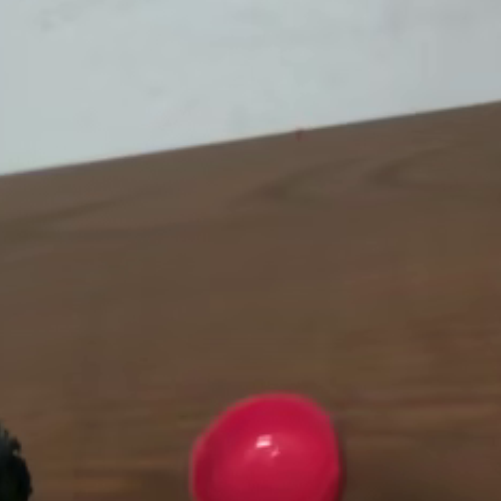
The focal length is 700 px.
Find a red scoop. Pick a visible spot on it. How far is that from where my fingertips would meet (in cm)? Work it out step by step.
Where the fingertips would meet: at (345, 465), depth ≈ 9.5 cm
Red scoop: at (264, 463), depth ≈ 32.1 cm
Ahead = object depth − fingertip depth = 32.1 − 9.5 = 22.6 cm
Right of the fingertips ≈ -4.0 cm
Down from the fingertips ≈ 7.9 cm
Total distance = √(ahead² + right² + down²) = √(22.6² + (-4.0)² + 7.9²) = 24.3 cm
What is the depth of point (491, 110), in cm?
61.0
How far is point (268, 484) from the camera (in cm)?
31.5
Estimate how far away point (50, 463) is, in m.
0.35
